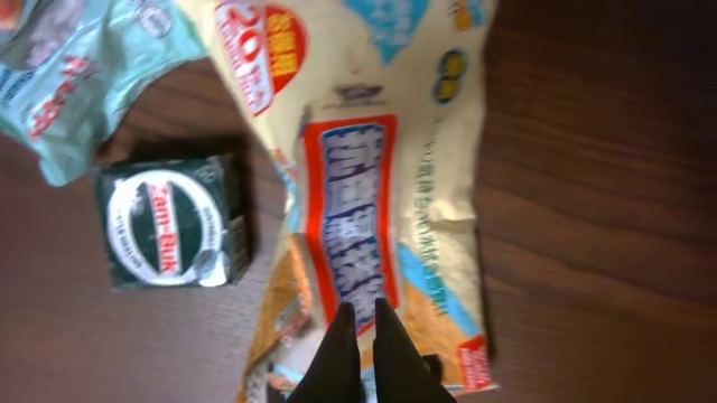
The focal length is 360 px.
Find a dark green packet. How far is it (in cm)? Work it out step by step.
Pixel: (168, 202)
Endpoints: (104, 230), (244, 219)
Size in the image = √((244 - 104)² + (230 - 219)²) = 140 px
Physical size ≈ 6.5 cm
Depth = focal length × physical size / size in the image = 360 × 6.5 / 140 = 16.7 cm
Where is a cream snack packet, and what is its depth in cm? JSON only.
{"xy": [352, 73], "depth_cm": 12.1}
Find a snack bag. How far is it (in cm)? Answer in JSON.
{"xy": [87, 49], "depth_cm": 14.3}
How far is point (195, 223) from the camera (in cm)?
17.0
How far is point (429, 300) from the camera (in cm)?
16.5
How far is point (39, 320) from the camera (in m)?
0.207
